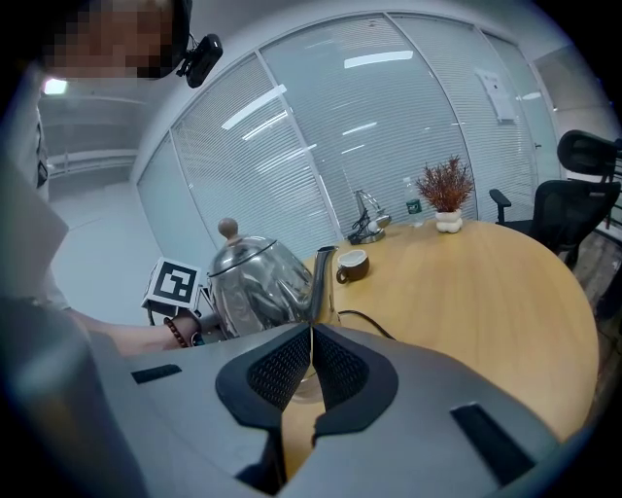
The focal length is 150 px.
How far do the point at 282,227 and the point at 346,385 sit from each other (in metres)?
1.017

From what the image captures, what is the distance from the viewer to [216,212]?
1073 millimetres

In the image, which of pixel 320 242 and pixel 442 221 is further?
pixel 320 242

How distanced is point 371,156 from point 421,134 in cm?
36.2

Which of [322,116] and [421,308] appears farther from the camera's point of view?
[322,116]

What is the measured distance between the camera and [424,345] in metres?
0.177

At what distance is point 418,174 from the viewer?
28.66 inches

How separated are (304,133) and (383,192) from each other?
0.607 meters

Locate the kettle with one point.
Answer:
(256, 283)

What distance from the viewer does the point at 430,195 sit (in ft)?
1.402

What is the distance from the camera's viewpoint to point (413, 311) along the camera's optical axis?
0.247 metres

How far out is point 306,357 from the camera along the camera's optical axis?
0.308ft

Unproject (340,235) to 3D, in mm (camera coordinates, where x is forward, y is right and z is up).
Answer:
(972, 189, 94)

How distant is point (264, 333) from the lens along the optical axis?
9.0cm

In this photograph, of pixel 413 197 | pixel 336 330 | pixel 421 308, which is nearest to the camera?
pixel 336 330

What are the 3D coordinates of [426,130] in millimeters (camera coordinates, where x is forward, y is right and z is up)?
(616, 697, 731)

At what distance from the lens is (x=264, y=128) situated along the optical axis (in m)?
0.793

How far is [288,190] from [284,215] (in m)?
0.174
